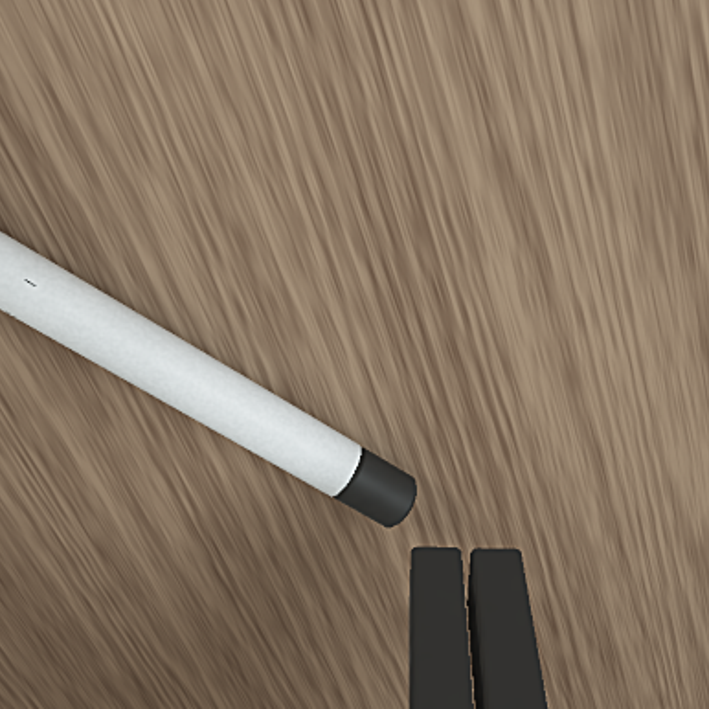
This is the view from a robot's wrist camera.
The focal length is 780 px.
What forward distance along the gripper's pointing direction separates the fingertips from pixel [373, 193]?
0.04 metres
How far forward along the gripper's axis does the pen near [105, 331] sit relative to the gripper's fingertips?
0.03 metres
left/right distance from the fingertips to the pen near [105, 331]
left: 0.05 metres
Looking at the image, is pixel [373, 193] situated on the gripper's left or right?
left
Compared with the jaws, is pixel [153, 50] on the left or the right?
left
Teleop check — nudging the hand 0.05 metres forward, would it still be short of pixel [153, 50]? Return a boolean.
false
